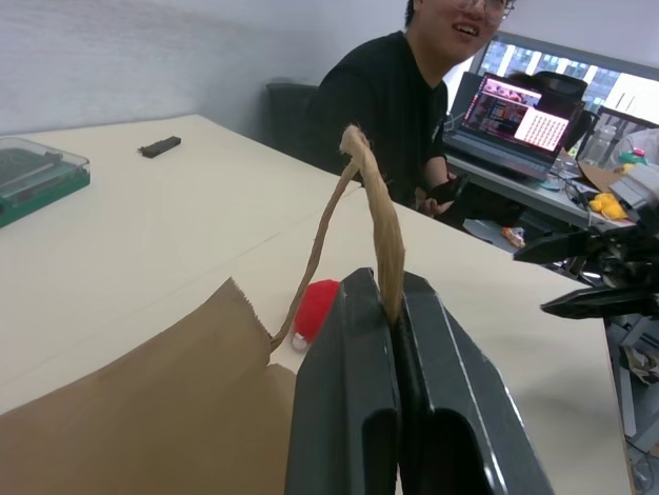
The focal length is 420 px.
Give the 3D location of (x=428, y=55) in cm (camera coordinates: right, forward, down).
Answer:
(21.2, 88.4, -41.1)

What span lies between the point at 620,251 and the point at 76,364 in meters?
0.435

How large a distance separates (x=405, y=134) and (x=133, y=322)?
0.738 m

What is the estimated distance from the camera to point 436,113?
959 millimetres

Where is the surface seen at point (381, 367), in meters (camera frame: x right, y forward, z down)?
(0.008, 0.061, 0.018)

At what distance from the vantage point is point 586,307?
341 millimetres

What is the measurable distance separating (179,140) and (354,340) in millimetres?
786

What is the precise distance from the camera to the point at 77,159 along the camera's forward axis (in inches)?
21.57

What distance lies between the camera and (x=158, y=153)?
702mm

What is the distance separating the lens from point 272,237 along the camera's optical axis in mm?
536

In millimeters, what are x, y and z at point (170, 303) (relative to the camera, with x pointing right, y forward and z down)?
(-148, 386, 53)

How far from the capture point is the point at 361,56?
883mm

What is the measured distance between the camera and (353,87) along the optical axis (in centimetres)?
87.1

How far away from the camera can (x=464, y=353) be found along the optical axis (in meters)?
0.065

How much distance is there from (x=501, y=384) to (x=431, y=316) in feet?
0.049

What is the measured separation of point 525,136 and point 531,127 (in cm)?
2.8

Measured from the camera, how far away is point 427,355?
0.209 ft

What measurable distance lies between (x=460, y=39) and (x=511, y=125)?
1.797 feet
